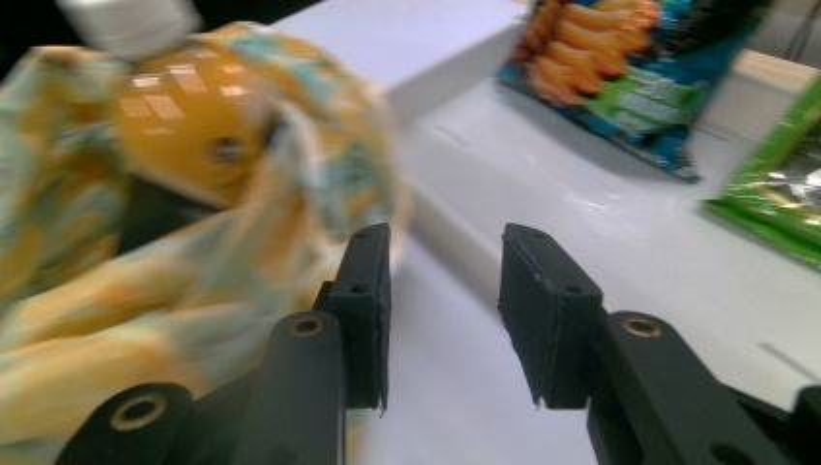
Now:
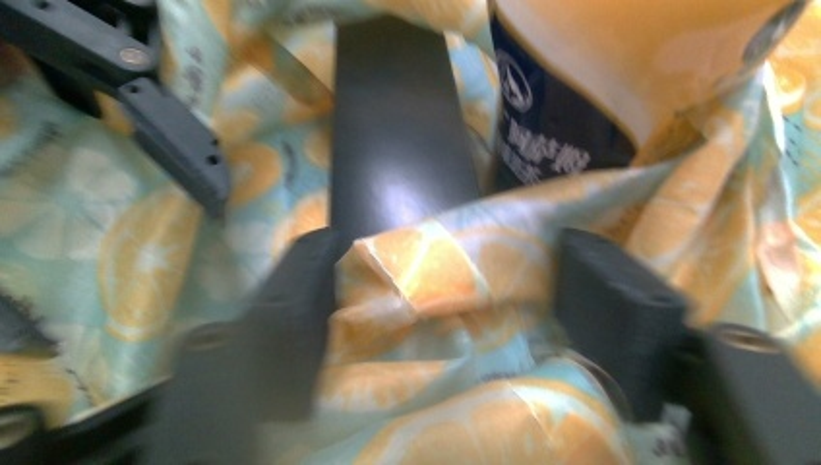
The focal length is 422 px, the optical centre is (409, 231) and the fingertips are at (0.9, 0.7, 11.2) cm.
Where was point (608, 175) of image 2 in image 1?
[214, 216]
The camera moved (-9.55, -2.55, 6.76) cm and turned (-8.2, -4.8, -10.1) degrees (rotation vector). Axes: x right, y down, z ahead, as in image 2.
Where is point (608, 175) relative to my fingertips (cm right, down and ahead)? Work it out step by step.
Match in image 1: (214, 216)
Lens distortion: small
With the camera's turn undone = (214, 216) rotated by (8.2, 4.8, 10.1) degrees = (263, 126)
Disparity in x = 263 - 608 = -345 px
Pixels from centre = 263 - 409 = -146 px
Depth = (focal length * move right - pixels from centre * move ahead) / disparity = (422 * (-9.55) - (-146) * 6.76) / (-345) = (-4030.1 - (-986.96)) / (-345) = -3043.14 / (-345) = 8.8 cm
Right of the camera = (x - centre x) * depth / focal length = (608 - 409) * 8.8 / 422 = 4.1 cm
Down from the camera = (y - centre y) * depth / focal length = (175 - 231) * 8.8 / 422 = -1.2 cm
Offset = (right, down, depth) - fingertips = (4.1, -1.2, 8.8) - (0.9, 0.7, 11.2) = (3.2, -1.9, -2.4) cm
Between the fingers? no
